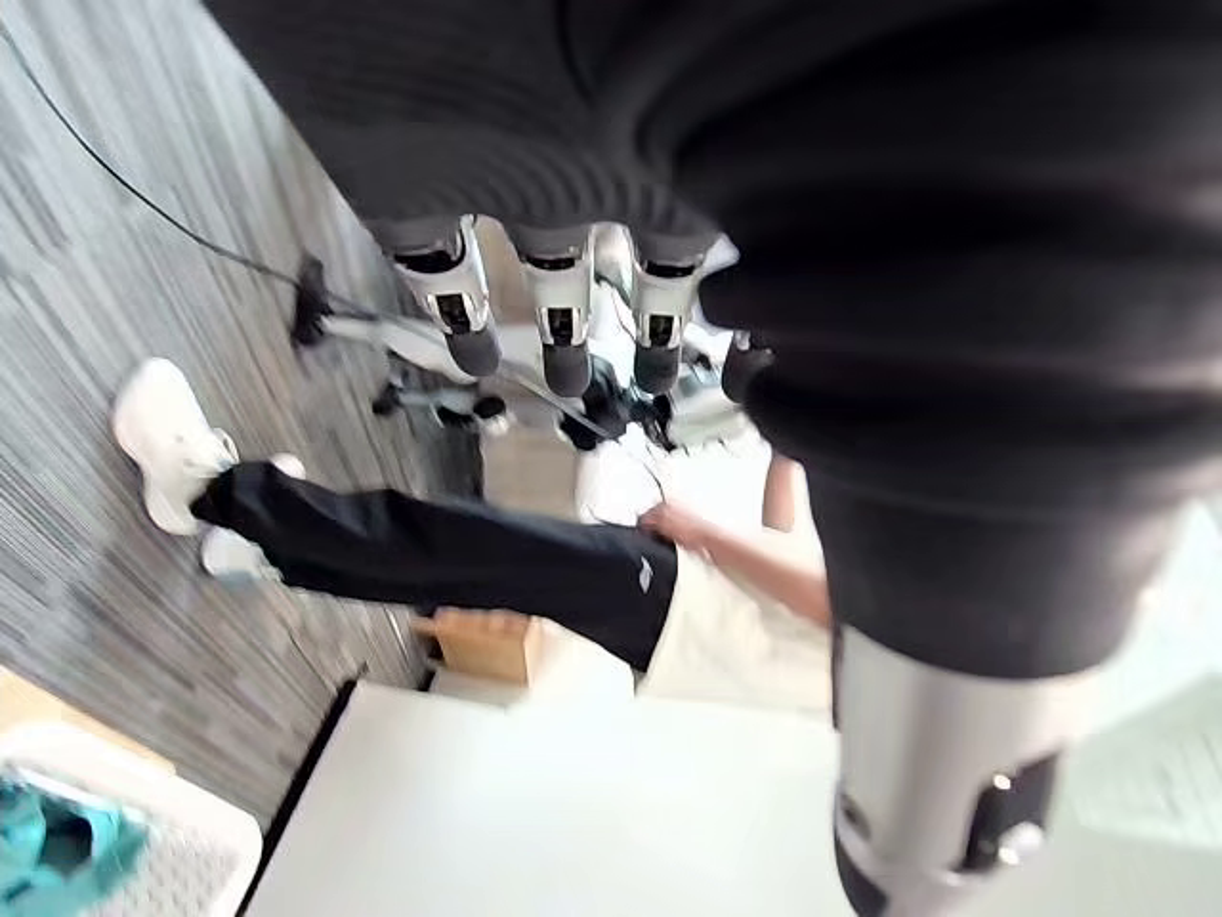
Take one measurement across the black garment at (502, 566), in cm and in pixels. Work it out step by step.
Real size ≈ 74.8 cm
Opposite edges: (202, 495), (666, 606)
Apparent size = √((666 - 202)² + (606 - 495)²) = 477 px
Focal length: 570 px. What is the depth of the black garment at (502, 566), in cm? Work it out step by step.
Distance from the camera = focal length × real size / apparent size = 570 × 74.8 / 477 = 89.4 cm
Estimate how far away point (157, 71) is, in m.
0.813
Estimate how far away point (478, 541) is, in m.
0.834
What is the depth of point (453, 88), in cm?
6.5
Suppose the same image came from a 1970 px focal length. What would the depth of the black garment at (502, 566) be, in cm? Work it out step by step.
Distance from the camera = focal length × real size / apparent size = 1970 × 74.8 / 477 = 308.9 cm
